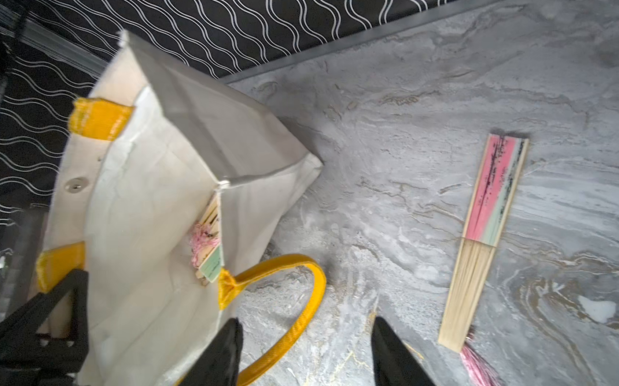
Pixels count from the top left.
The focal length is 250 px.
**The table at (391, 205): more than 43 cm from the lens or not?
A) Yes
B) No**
B) No

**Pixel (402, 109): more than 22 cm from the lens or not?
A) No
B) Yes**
B) Yes

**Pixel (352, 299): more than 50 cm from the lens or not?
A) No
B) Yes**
A) No

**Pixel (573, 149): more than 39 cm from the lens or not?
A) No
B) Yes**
A) No

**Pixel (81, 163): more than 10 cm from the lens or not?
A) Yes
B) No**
A) Yes

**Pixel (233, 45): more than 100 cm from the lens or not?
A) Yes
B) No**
B) No

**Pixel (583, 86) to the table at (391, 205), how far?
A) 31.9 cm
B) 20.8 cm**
B) 20.8 cm

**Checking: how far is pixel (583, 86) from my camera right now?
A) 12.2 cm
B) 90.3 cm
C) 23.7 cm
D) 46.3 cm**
C) 23.7 cm

